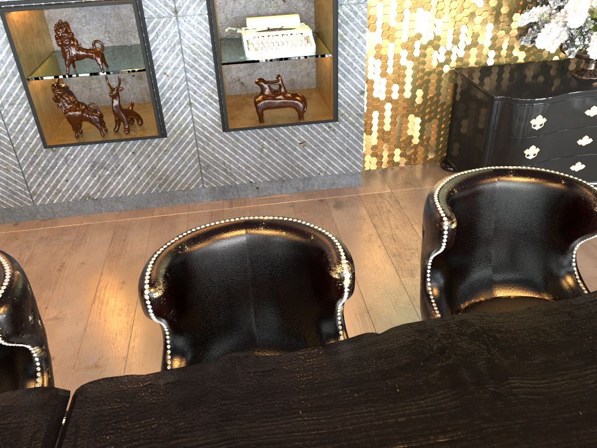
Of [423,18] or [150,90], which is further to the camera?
[423,18]

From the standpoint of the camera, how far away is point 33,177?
3.30 m

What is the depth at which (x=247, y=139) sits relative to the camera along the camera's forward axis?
3.37 m

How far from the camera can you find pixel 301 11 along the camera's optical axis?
3570 millimetres

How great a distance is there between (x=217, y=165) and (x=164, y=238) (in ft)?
1.96

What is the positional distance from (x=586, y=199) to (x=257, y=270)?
895 millimetres

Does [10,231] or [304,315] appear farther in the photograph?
[10,231]

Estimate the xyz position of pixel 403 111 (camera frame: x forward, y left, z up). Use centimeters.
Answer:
(372, -76, 77)

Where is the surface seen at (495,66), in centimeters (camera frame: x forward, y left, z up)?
(357, -136, 105)

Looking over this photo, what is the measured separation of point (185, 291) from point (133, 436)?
1.18 ft

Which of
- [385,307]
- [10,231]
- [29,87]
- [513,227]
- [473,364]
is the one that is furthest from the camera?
[10,231]

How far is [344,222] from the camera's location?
10.9ft

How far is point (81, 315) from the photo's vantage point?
2.67 meters

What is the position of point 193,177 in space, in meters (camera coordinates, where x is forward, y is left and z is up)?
(3.46, 0.70, 0.28)

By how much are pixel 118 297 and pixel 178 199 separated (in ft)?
3.19

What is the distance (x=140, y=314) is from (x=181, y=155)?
3.78ft

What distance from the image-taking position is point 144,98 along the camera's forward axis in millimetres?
3731

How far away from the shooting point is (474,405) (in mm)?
1032

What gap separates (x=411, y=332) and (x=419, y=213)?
2243mm

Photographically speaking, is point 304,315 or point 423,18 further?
point 423,18

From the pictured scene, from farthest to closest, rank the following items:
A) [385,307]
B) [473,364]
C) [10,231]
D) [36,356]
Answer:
[10,231]
[385,307]
[36,356]
[473,364]

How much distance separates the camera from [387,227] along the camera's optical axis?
3243 millimetres

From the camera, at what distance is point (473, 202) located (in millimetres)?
1477
